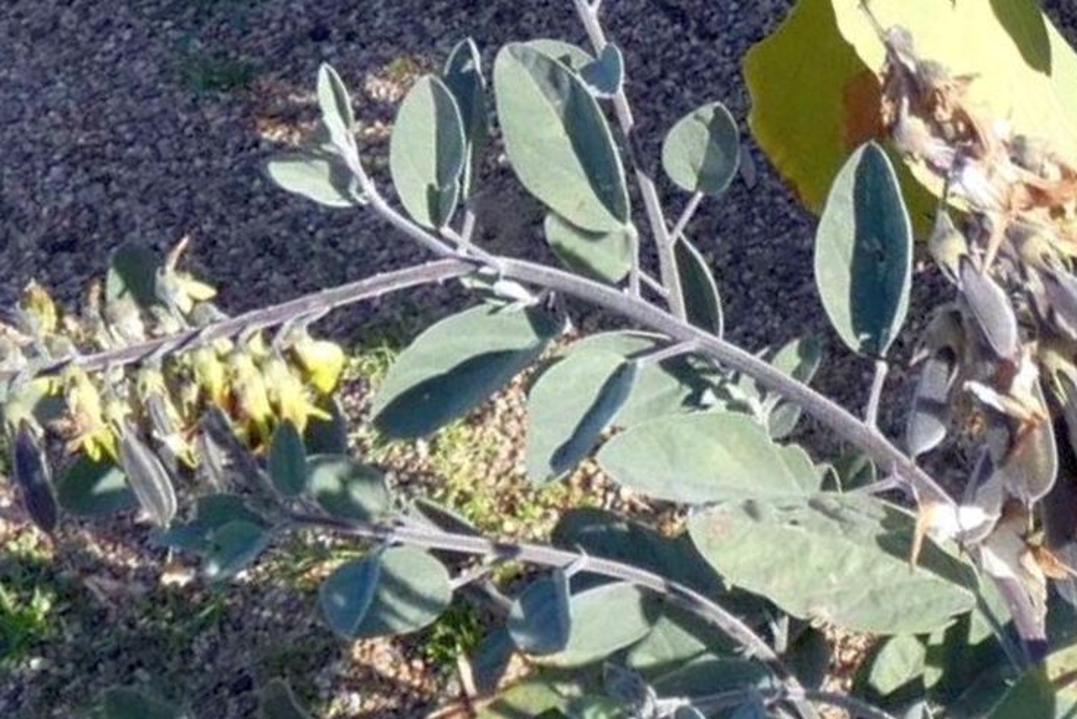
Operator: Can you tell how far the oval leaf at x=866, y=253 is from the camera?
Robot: 60.2 centimeters
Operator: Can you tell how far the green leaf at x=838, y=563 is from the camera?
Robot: 60.9 centimeters
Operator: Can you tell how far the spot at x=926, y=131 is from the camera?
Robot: 53.8 centimeters
